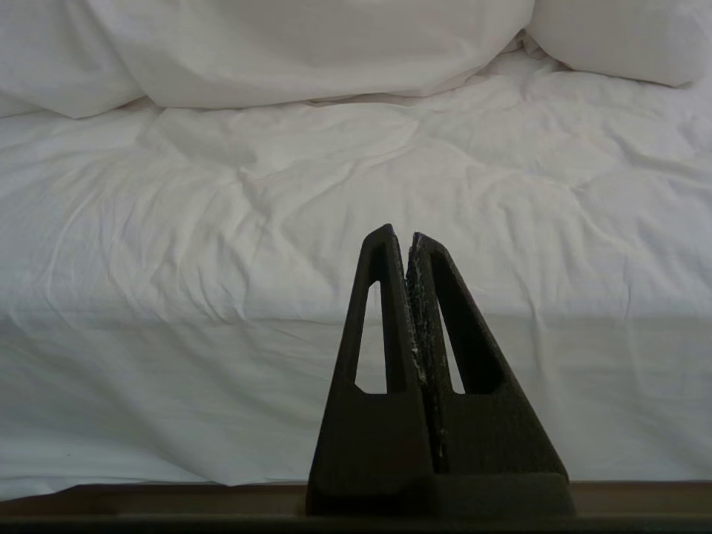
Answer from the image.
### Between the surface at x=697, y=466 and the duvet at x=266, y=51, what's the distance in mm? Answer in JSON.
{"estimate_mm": 611}

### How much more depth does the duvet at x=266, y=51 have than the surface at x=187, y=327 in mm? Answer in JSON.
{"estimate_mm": 137}

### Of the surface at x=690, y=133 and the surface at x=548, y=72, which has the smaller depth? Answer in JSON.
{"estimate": "surface at x=690, y=133"}

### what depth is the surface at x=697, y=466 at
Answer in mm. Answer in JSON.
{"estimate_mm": 453}

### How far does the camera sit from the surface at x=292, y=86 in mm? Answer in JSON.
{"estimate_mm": 540}

